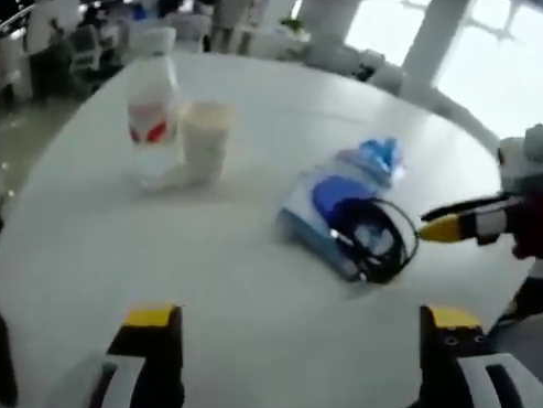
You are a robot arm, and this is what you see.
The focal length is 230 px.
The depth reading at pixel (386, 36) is 266.3 cm.
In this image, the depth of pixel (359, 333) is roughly 18.2 cm.
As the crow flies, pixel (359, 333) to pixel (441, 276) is 16.9 cm.
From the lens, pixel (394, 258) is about 23.7 cm away.
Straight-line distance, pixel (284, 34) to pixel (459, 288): 346.2 cm.
